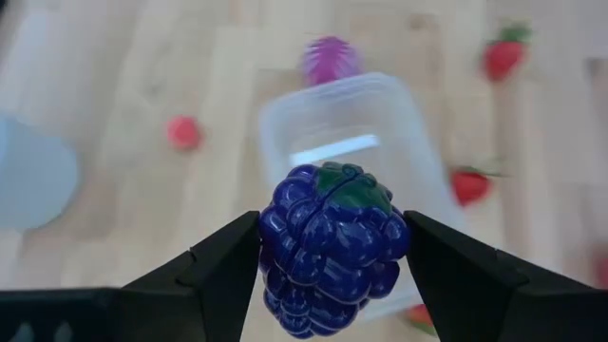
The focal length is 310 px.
Prompt: If this photo were mirrored horizontally, which would appear on the left, the small red fruit seen at 505,50 or the purple berry-shaped toy fruit seen at 334,232?
Response: The small red fruit

Prompt: After turning the image a quarter turn clockwise, would the purple berry-shaped toy fruit seen at 334,232 sit below or above the small red fruit seen at 505,50?
Response: Above

Prompt: Which wording, closer to or farther from, turns 'the small red fruit seen at 505,50 is ___ the lens than the purple berry-shaped toy fruit seen at 334,232' into an incorrect statement?
Response: Closer to

Prompt: If the arm drove the camera straight at either of the small red fruit seen at 505,50 or the purple berry-shaped toy fruit seen at 334,232 at the same speed, which would leave more time to stop before impact?
Response: The small red fruit

